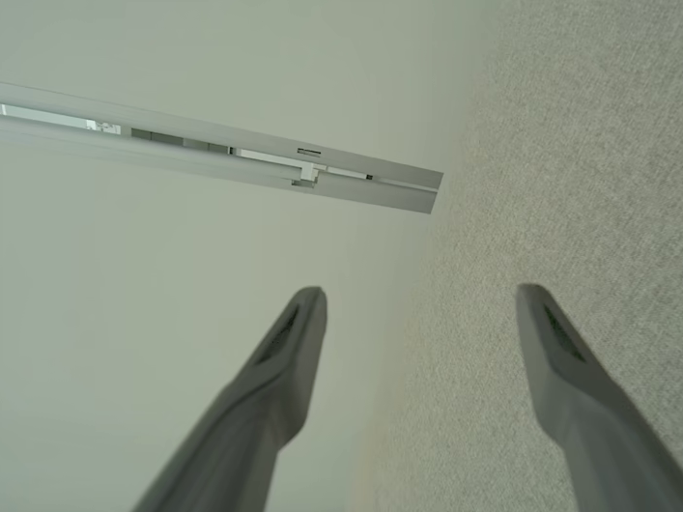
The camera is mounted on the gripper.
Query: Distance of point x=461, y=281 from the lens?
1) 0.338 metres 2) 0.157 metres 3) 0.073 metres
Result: 1) 0.338 metres
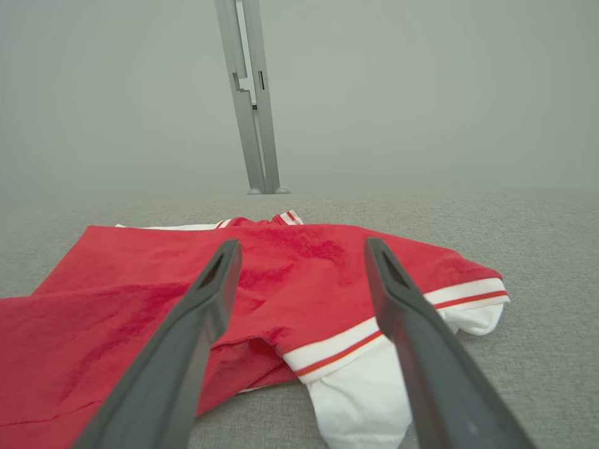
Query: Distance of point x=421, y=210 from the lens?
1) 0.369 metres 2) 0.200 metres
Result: 1) 0.369 metres
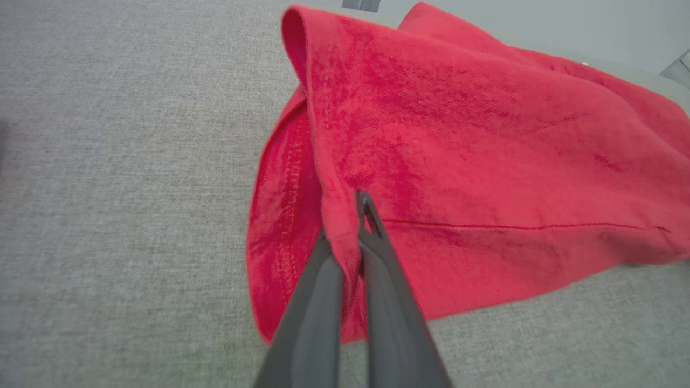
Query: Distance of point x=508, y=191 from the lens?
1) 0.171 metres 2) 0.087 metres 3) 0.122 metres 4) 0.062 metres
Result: 3) 0.122 metres
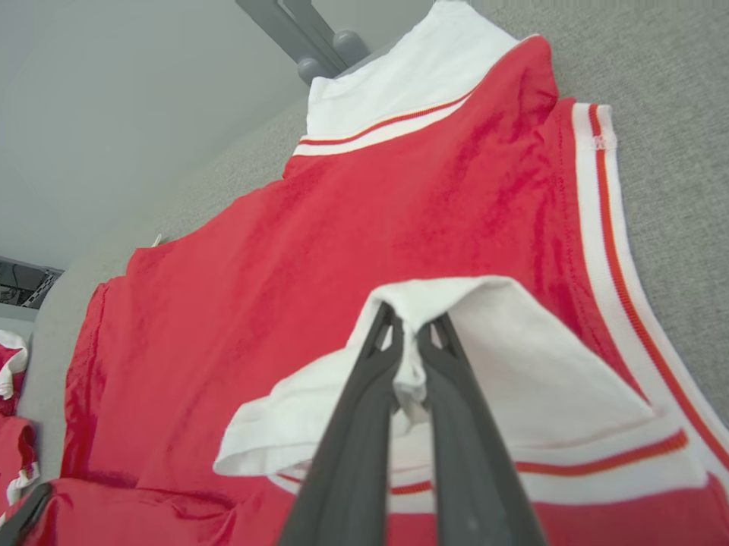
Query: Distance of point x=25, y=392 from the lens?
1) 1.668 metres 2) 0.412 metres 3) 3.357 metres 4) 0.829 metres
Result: 2) 0.412 metres
